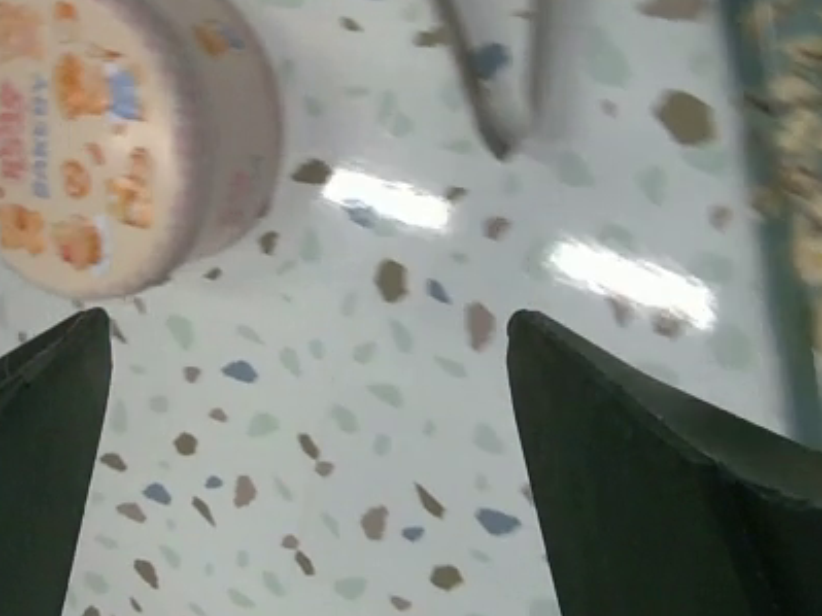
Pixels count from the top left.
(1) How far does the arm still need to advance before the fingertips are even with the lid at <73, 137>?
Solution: Around 0.145 metres
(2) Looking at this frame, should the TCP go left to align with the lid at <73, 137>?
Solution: Yep
